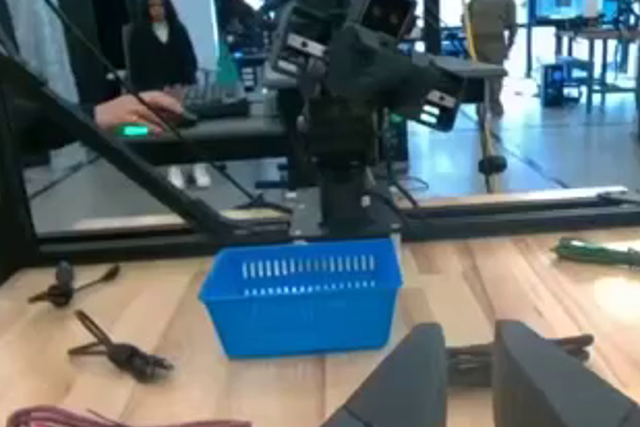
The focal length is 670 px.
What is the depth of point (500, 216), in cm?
79.5
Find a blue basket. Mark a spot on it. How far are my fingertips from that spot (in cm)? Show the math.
Where the fingertips would meet: pixel (473, 347), depth ≈ 10.9 cm
Blue basket: pixel (299, 299), depth ≈ 49.8 cm
Ahead = object depth - fingertip depth = 49.8 - 10.9 = 38.9 cm
Right of the fingertips ≈ -9.1 cm
Down from the fingertips ≈ 3.0 cm
Total distance = √(ahead² + right² + down²) = √(38.9² + (-9.1)² + 3.0²) = 40.1 cm
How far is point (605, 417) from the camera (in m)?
0.07
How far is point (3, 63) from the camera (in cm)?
67.0
